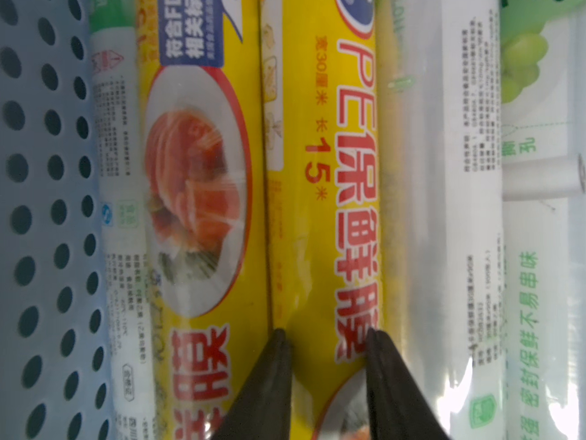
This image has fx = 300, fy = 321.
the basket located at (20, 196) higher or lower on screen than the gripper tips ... Higher.
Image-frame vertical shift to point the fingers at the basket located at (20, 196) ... Up.
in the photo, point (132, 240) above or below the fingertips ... Above.
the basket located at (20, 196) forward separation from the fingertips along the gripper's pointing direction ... 20 mm.
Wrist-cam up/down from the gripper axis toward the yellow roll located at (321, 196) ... Up.
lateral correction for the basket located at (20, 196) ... Left.
